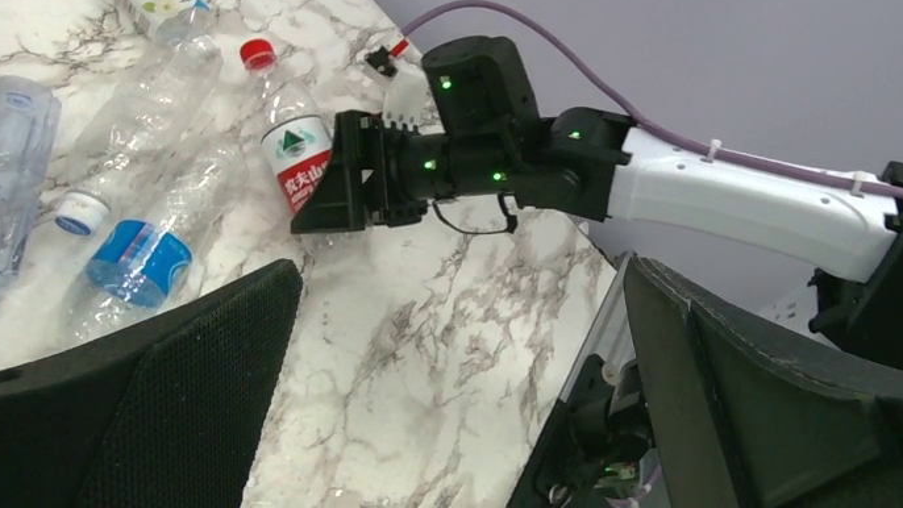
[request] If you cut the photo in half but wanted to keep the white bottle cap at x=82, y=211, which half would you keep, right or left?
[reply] Left.
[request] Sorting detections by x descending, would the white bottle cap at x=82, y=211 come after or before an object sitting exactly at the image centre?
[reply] After.
